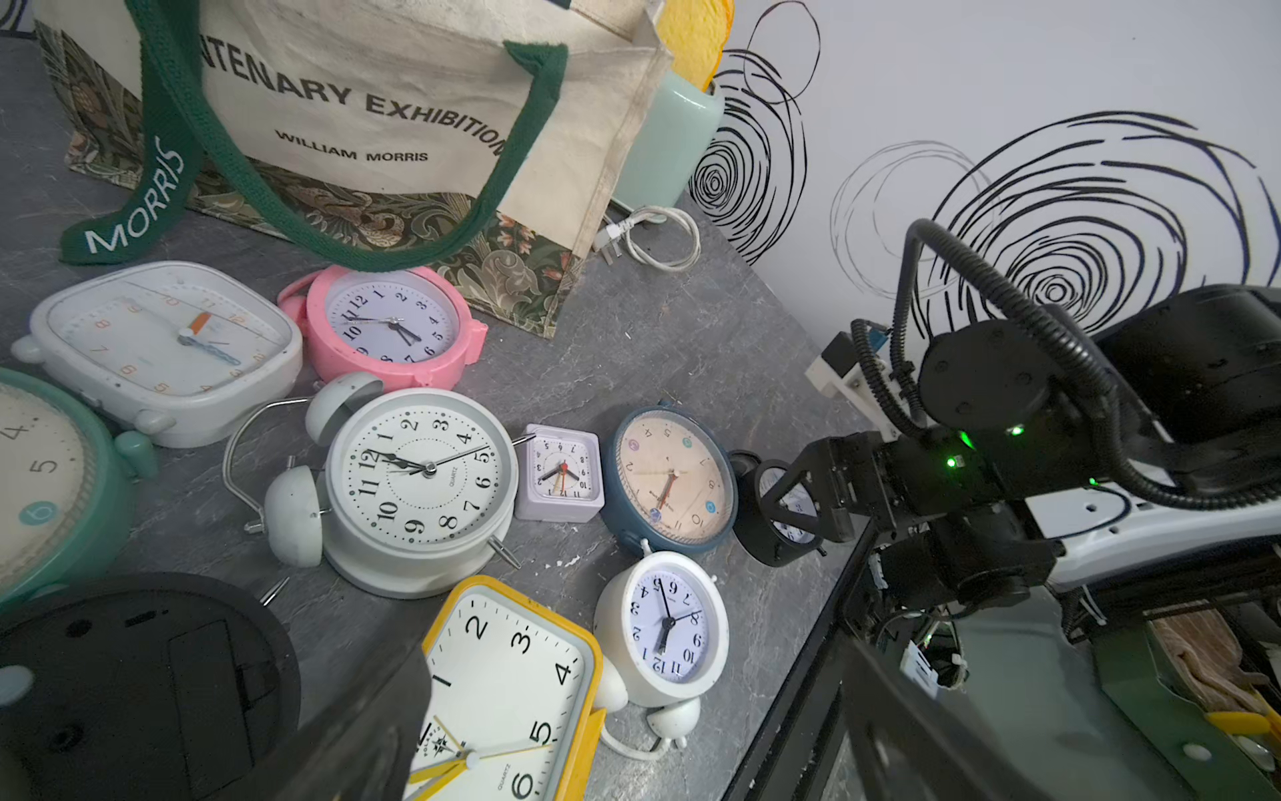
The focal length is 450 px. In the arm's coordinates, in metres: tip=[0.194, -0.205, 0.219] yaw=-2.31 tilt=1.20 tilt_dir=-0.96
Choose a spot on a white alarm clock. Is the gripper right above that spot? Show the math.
White alarm clock: pixel (171, 346)
Spot straight below the gripper: (458, 732)
Error right in the picture ≈ -0.191 m
Error up in the picture ≈ 0.156 m
Picture right, in the arm's axes = (cos(yaw), sin(yaw)) = (cos(-2.31), sin(-2.31)) = (-0.674, -0.739)
Picture up, in the arm's axes = (-sin(yaw), cos(yaw)) = (0.739, -0.674)
Move = error right * picture right + error up * picture up = -0.191 * (-0.674, -0.739) + 0.156 * (0.739, -0.674) = (0.244, 0.036) m
Target = tip + move = (0.194, -0.205) + (0.244, 0.036) = (0.438, -0.169) m
Distance to move = sqrt(0.244^2 + 0.036^2) = 0.247 m
Lined up (within 0.02 m)? 0.247 >= 0.02, so no
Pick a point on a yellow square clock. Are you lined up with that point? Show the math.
Yellow square clock: pixel (509, 738)
Spot straight below the gripper: (458, 732)
Error right in the picture ≈ 0.026 m
Error up in the picture ≈ -0.002 m
Picture right, in the arm's axes = (cos(yaw), sin(yaw)) = (cos(-2.31), sin(-2.31)) = (-0.674, -0.739)
Picture up, in the arm's axes = (-sin(yaw), cos(yaw)) = (0.739, -0.674)
Move = error right * picture right + error up * picture up = 0.026 * (-0.674, -0.739) + (-0.002) * (0.739, -0.674) = (-0.019, -0.018) m
Target = tip + move = (0.194, -0.205) + (-0.019, -0.018) = (0.175, -0.223) m
Distance to move = sqrt((-0.019)^2 + (-0.018)^2) = 0.026 m
Lined up (within 0.02 m)? 0.026 >= 0.02, so no
